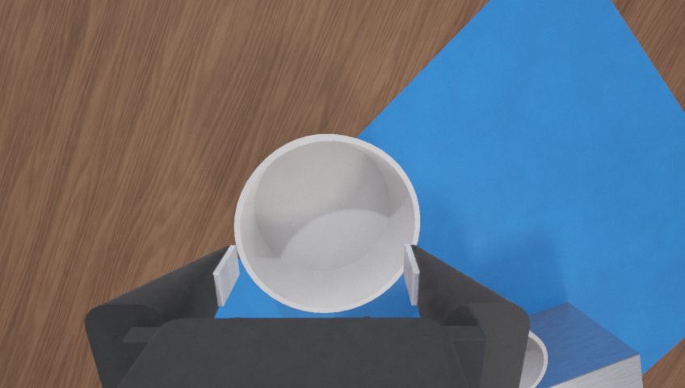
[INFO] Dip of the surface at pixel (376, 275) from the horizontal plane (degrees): 86
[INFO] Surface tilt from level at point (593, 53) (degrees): 0
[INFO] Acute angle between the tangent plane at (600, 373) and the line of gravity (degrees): 89
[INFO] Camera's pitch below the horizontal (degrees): 74
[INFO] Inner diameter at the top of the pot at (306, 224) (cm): 12.1
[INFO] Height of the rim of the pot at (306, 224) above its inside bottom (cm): 5.3
